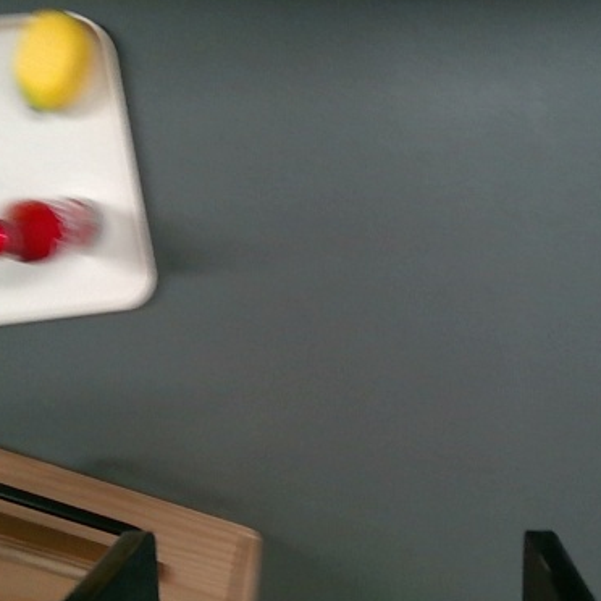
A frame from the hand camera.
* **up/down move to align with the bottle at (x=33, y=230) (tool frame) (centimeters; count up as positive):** 9
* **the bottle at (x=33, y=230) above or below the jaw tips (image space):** above
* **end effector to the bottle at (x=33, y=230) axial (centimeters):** 31
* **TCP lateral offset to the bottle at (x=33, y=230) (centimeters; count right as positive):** -24
